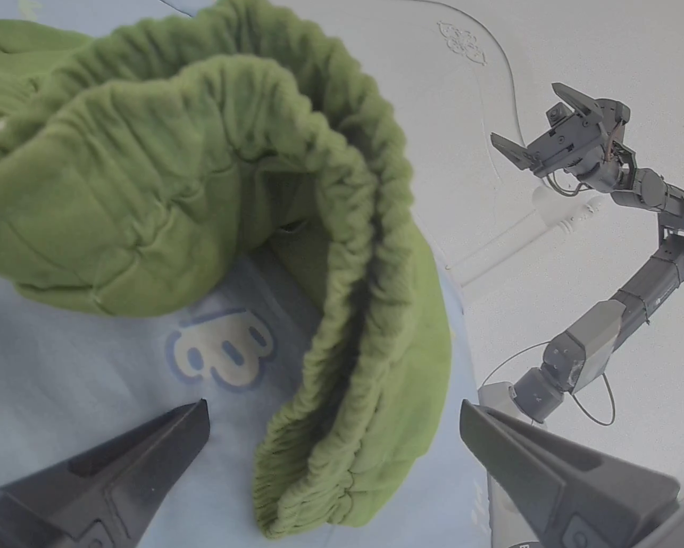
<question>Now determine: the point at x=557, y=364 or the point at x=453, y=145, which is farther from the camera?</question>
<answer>the point at x=453, y=145</answer>
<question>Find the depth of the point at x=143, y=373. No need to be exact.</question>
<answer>3 in</answer>
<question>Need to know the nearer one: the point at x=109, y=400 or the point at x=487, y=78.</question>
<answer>the point at x=109, y=400</answer>
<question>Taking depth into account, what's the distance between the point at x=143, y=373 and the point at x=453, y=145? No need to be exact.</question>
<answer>38 in</answer>
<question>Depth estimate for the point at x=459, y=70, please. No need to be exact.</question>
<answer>30 in</answer>
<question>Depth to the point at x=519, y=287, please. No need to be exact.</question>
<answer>31 in</answer>
